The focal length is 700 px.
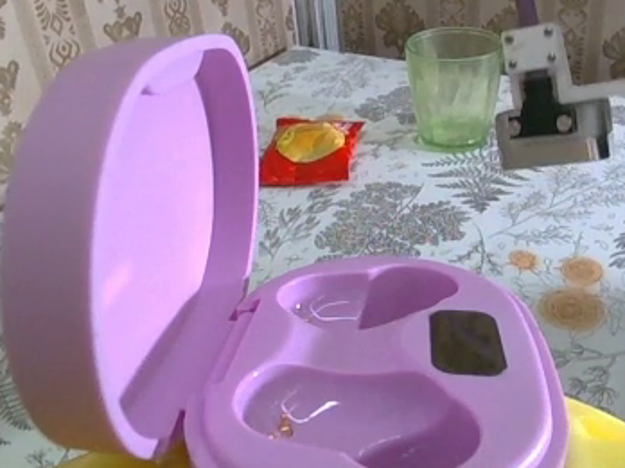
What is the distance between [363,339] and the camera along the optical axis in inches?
3.33

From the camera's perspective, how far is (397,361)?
7.8cm

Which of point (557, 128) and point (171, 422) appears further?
point (557, 128)

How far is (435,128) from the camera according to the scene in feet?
1.956

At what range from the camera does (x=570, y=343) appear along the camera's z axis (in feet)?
1.312

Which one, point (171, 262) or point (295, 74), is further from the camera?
point (295, 74)

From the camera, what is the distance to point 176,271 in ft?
0.308

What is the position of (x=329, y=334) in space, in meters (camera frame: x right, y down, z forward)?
(0.002, 0.012, 0.086)

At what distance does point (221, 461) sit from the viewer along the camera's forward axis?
0.213 feet

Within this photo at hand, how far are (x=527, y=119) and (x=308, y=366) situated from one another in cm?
19.3

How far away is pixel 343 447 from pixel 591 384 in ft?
1.124

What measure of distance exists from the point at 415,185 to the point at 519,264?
0.128m

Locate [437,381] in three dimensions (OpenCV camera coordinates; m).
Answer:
(0.013, 0.016, 0.074)

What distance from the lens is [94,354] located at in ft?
0.176

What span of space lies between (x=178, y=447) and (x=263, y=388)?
0.034 feet

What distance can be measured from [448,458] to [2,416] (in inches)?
15.36

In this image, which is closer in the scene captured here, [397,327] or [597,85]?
[397,327]

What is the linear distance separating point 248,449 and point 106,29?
2.158 ft

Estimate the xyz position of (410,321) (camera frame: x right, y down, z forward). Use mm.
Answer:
(12, 11, 86)

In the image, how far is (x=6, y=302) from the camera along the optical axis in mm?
54

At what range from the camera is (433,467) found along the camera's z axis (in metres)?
0.069

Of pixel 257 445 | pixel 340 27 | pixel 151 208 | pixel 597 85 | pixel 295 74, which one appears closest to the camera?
pixel 257 445

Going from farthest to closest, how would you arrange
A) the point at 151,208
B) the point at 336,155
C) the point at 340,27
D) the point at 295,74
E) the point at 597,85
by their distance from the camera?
the point at 340,27 > the point at 295,74 > the point at 336,155 > the point at 597,85 > the point at 151,208
